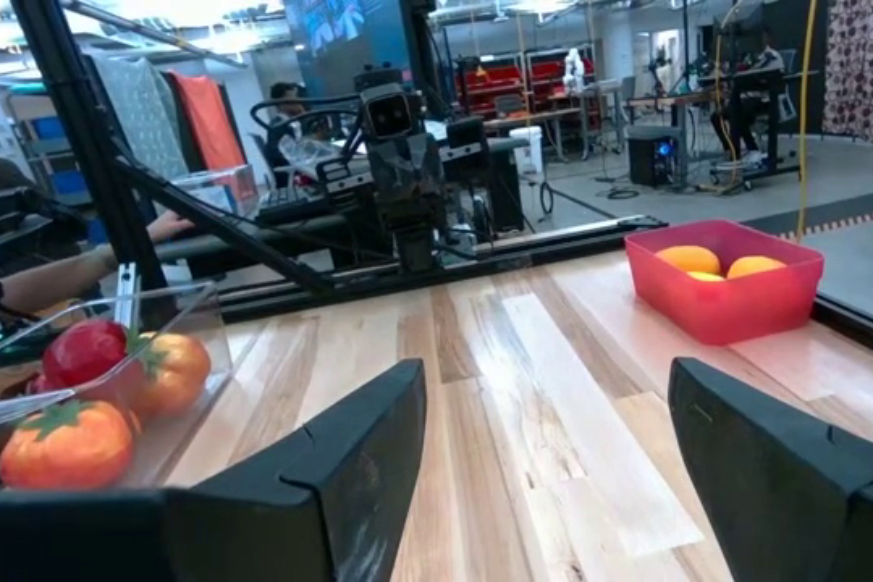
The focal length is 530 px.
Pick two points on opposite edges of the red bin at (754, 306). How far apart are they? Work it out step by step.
True size ≈ 18.4 cm
Opposite edges: (640, 297), (823, 260)
Size in the image = sqrt((823 - 640)^2 + (297 - 260)^2) = 187 px
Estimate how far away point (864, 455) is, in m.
0.07
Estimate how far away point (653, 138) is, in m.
4.68
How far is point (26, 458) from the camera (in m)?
0.38
